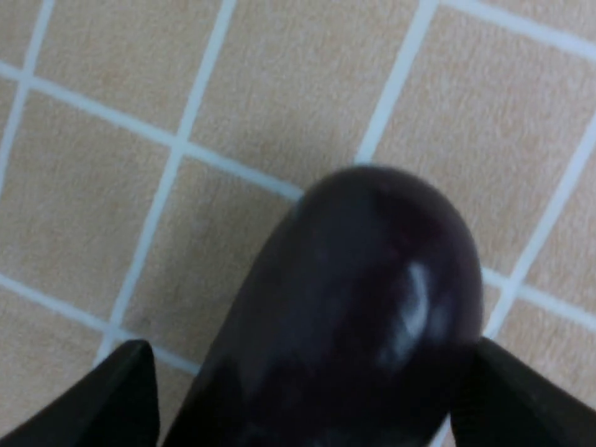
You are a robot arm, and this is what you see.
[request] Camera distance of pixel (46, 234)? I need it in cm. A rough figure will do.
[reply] 14
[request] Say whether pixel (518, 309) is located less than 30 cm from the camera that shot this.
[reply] Yes.
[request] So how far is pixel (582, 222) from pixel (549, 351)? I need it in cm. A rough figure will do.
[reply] 3
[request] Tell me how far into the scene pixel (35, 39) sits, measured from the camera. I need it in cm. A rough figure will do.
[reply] 13
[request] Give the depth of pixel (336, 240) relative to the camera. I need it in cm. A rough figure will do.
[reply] 9
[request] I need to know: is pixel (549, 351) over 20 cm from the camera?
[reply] No.
